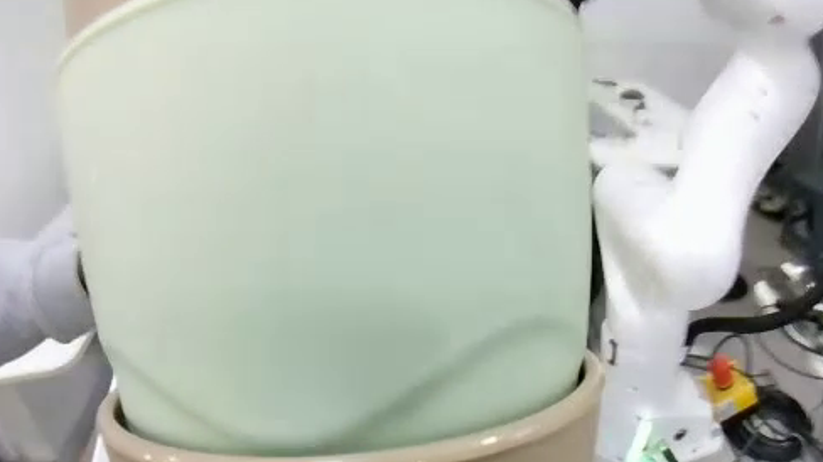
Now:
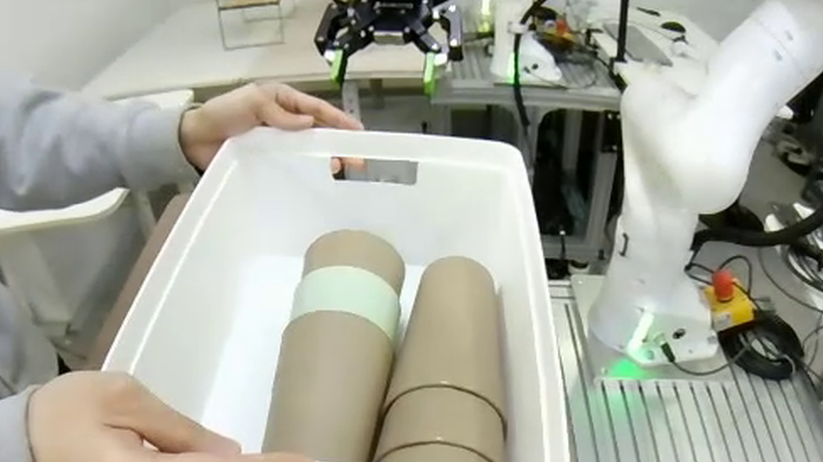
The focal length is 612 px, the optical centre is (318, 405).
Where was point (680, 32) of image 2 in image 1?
[639, 99]
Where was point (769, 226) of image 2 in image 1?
[762, 296]
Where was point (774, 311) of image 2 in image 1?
[776, 385]
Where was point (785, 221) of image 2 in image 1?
[775, 286]
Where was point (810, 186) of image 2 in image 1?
[786, 231]
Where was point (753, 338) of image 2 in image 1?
[759, 422]
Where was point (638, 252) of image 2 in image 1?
[628, 357]
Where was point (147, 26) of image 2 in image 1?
hidden
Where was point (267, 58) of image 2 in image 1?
hidden
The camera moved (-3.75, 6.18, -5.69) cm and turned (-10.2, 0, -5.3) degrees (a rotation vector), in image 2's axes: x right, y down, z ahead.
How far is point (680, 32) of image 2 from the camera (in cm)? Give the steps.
Same point in image 1: (639, 99)
Lens distortion: too large to triangulate
Depth by eye ≈ 188.0 cm
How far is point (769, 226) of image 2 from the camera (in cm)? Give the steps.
Same point in image 1: (762, 296)
Lens distortion: too large to triangulate
Depth by eye ≈ 89.3 cm
